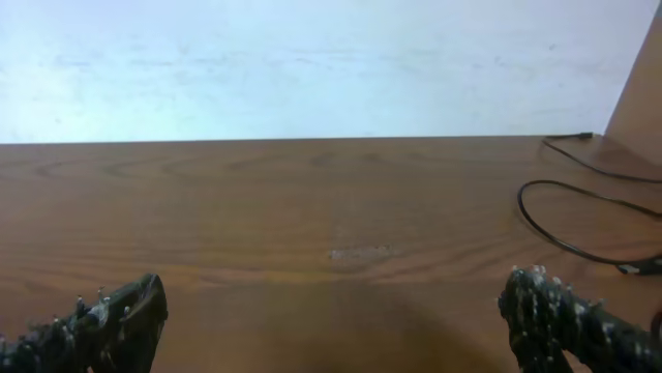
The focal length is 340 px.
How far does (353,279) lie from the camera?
341 mm

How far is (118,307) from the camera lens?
0.244 ft

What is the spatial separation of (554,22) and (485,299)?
487 millimetres

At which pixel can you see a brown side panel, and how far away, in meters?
(636, 93), 0.577 meters

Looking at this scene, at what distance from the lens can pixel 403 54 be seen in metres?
0.558

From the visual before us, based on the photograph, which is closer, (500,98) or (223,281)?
(223,281)

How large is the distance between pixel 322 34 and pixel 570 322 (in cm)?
54.4

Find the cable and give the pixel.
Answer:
[521, 205]

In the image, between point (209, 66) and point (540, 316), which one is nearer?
point (540, 316)

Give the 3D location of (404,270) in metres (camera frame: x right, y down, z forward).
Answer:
(0.081, 0.090, 0.351)

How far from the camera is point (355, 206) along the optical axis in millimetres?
447

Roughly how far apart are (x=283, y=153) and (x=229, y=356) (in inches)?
14.22

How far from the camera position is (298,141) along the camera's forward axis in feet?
2.041

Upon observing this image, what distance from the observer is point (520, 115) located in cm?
61.9

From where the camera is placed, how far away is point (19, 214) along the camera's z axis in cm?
43.4

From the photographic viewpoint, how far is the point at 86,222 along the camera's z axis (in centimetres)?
42.1

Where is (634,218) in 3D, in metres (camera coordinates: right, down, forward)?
(0.392, 0.042, 0.425)

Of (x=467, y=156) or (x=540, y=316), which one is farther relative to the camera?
(x=467, y=156)

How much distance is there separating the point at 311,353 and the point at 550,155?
20.79 inches
